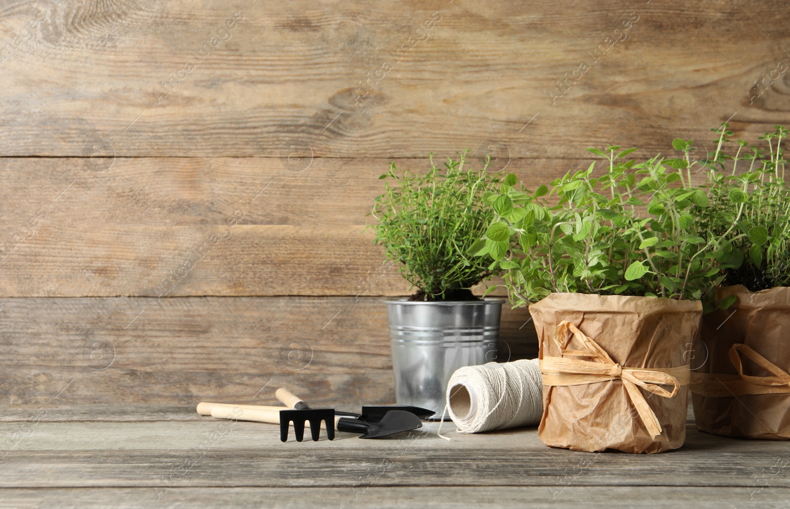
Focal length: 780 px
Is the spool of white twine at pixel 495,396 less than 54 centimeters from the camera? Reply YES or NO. NO
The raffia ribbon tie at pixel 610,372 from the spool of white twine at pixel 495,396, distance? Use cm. 12.0 centimeters
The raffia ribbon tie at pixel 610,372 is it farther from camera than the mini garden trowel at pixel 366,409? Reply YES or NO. NO
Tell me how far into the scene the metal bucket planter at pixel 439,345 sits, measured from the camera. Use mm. 754 millimeters
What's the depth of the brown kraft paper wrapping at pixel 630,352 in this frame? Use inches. 24.1 inches
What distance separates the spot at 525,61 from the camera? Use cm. 87.5 centimeters
